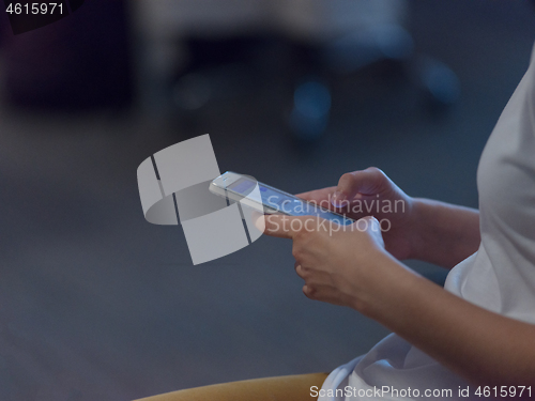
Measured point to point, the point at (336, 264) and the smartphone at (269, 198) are 13.1 centimetres apart.
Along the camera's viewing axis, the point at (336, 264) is 49.1 centimetres out.
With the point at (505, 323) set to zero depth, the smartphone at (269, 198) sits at 17.0 centimetres.
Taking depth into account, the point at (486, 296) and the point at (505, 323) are 5.1 centimetres apart.
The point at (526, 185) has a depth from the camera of 44.3 centimetres.
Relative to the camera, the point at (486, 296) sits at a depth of 48.5 centimetres.
